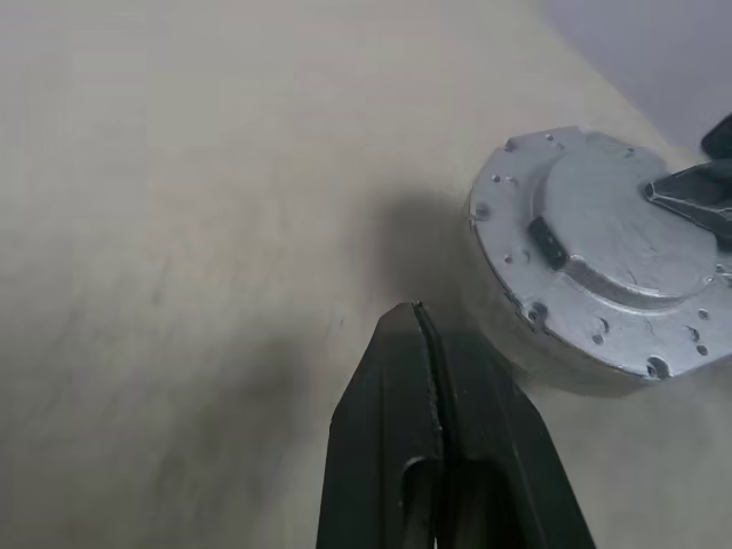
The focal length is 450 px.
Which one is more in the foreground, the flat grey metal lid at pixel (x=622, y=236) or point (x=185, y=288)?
the flat grey metal lid at pixel (x=622, y=236)
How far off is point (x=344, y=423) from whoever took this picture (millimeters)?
64 millimeters
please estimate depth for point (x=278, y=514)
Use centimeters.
11.1 centimeters
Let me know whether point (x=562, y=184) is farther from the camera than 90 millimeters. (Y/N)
Y
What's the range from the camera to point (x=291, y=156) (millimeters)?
194 millimeters
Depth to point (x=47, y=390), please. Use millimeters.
112 millimeters
